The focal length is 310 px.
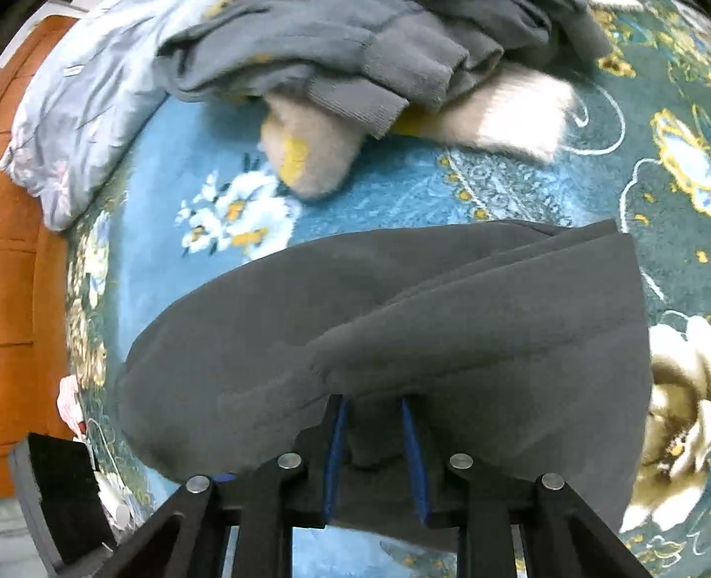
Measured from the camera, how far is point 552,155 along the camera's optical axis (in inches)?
5.88

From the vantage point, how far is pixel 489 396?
0.407ft

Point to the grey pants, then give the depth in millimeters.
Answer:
(463, 331), 126 millimeters

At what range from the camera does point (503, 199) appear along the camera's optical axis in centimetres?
17.0

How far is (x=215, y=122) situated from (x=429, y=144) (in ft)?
0.985

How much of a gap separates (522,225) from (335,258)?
116 mm

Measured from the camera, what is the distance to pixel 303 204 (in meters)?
0.237

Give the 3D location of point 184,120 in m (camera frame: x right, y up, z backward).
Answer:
(-0.271, 0.274, -0.374)

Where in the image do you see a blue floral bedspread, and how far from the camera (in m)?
(378, 206), 0.207 m

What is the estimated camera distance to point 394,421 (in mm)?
130

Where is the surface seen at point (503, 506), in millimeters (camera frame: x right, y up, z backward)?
(35, -50, -52)

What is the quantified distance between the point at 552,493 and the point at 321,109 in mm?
199

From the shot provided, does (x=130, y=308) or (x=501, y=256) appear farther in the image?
(x=130, y=308)

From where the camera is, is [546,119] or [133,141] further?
[133,141]

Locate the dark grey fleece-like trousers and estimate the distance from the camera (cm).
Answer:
[413, 331], 13.1 cm

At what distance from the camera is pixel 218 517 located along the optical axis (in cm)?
5.7

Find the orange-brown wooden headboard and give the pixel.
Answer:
(2, 296)

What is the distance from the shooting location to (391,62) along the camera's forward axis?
0.424 ft

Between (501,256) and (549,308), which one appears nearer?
(549,308)

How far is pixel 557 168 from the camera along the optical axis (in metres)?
0.154

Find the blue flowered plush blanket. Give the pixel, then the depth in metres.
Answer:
[413, 186], 0.197 metres

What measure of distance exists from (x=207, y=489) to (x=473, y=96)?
0.242m
